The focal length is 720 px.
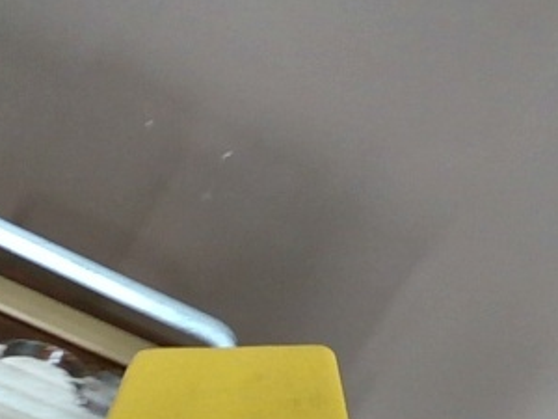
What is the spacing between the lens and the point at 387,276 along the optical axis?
0.516 meters

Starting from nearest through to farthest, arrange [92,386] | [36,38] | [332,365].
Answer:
[332,365] → [92,386] → [36,38]

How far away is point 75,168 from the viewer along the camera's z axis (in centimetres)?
47.5

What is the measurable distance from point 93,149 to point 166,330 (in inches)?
5.49

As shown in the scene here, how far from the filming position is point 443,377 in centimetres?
54.7

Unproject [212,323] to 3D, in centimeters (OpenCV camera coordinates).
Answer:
(-3.3, 5.7, 36.2)

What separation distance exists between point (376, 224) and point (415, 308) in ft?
0.241

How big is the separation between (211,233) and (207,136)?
0.068 meters

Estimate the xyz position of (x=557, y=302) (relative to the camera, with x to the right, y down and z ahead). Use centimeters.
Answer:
(20.5, 6.9, 53.2)

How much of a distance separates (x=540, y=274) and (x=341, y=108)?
0.635 ft

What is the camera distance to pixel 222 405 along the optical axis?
0.142 metres

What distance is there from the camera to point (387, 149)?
485 millimetres

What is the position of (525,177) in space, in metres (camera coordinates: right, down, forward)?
(0.170, -0.022, 0.498)

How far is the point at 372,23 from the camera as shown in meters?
0.457

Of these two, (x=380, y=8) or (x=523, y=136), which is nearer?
(x=380, y=8)

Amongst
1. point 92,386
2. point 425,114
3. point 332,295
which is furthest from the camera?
point 332,295

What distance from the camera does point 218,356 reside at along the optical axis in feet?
0.532

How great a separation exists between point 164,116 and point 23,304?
0.170 meters

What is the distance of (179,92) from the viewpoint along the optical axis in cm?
46.3

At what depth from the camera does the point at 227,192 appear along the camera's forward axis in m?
0.487

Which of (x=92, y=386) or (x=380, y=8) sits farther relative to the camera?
(x=380, y=8)

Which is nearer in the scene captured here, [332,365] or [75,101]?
[332,365]

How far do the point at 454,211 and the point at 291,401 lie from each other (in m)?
0.381
